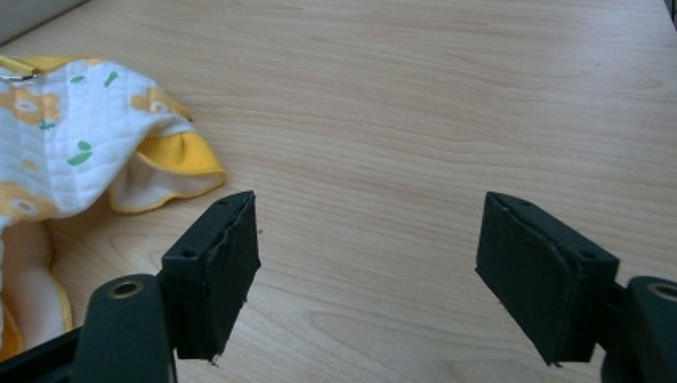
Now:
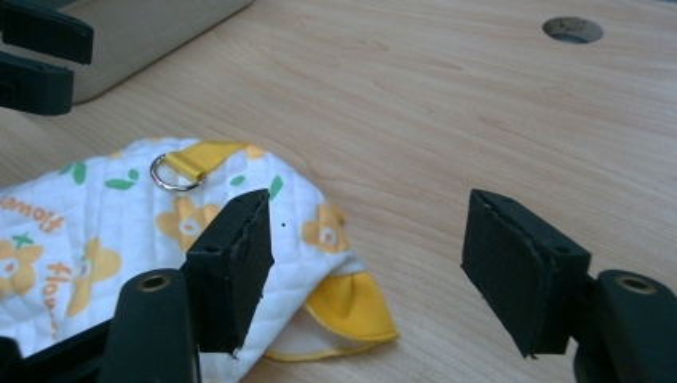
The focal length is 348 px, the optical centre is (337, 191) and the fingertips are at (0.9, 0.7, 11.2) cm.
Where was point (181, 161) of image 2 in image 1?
[13, 61]
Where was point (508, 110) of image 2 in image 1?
[335, 30]
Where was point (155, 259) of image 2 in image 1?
out of view
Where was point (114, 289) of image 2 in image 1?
out of view
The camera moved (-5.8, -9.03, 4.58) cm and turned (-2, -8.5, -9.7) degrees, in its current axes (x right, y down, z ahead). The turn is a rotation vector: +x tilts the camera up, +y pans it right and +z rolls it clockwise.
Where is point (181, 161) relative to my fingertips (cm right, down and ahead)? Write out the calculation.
Same point in image 1: (13, 61)
Lens distortion: small
With the camera's turn undone = (13, 61) rotated by (2, 8.5, 9.7) degrees = (118, 18)
Parallax in y = 18 - 161 = -143 px
Pixels from centre = 18 - 191 = -173 px
Depth = (focal length × move down - pixels from centre × move ahead) / parallax = (348 × (-9.03) - (-173) × 4.58) / (-143) = (-3142.44 - (-792.34)) / (-143) = -2350.1 / (-143) = 16.4 cm
Right of the camera = (x - centre x) × depth / focal length = (181 - 337) × 16.4 / 348 = -7.4 cm
Down from the camera = (y - centre y) × depth / focal length = (161 - 191) × 16.4 / 348 = -1.4 cm
From the fingertips = (right, down, depth) - fingertips = (-7.4, -1.4, 16.4) - (0.9, 0.7, 11.2) = (-8.3, -2.1, 5.2) cm
Is that point where the fingertips would close? no
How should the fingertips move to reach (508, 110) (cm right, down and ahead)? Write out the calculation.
Same point in image 1: (335, 30)
Lens distortion: small
With the camera's turn undone = (335, 30) rotated by (2, 8.5, 9.7) degrees = (416, 19)
Parallax in x = 416 - 508 = -92 px
Pixels from centre = 416 - 337 = 79 px
Depth = (focal length × move right - pixels from centre × move ahead) / parallax = (348 × (-5.8) - 79 × 4.58) / (-92) = (-2018.4 - 361.82) / (-92) = -2380.22 / (-92) = 25.9 cm
Right of the camera = (x - centre x) × depth / focal length = (508 - 337) × 25.9 / 348 = 12.7 cm
Down from the camera = (y - centre y) × depth / focal length = (110 - 191) × 25.9 / 348 = -6.0 cm
From the fingertips = (right, down, depth) - fingertips = (12.7, -6.0, 25.9) - (0.9, 0.7, 11.2) = (11.8, -6.7, 14.7) cm
Is that point where the fingertips would close? no
